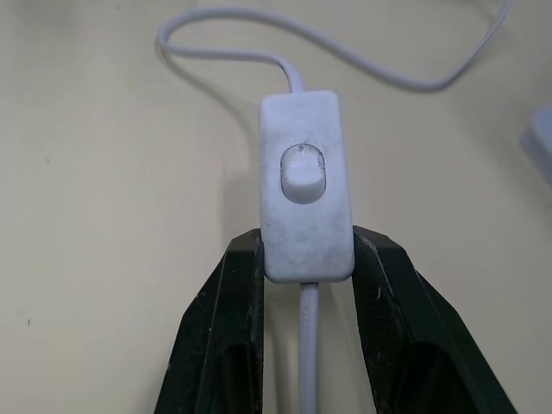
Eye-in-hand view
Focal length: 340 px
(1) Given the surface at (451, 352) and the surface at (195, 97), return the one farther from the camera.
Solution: The surface at (195, 97) is deeper.
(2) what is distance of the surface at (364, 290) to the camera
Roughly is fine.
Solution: Around 3 in.
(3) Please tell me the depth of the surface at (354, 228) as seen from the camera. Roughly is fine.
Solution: Looks like 4 in.
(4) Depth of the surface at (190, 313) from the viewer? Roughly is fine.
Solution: Somewhere near 3 in.
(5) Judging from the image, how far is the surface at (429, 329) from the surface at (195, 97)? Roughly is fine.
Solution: Around 6 in.
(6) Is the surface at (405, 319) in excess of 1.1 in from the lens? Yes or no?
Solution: Yes
